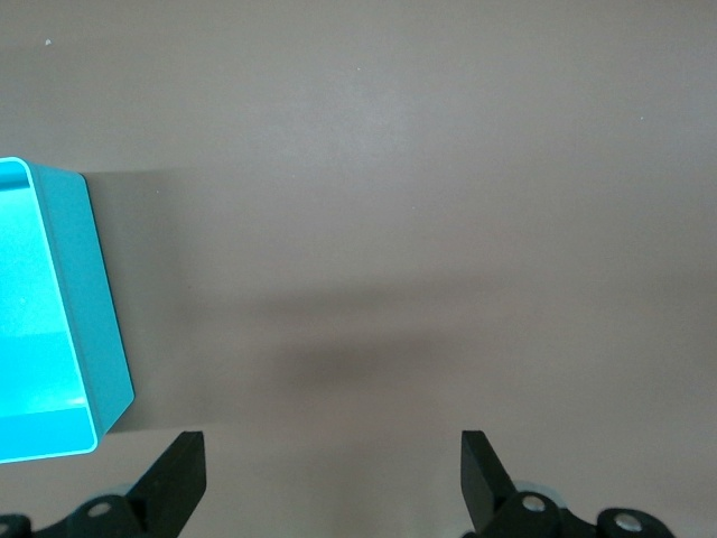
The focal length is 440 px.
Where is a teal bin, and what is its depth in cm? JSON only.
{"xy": [65, 386], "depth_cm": 56.7}
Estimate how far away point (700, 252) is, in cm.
54.4
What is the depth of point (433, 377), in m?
0.573
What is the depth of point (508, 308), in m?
0.556
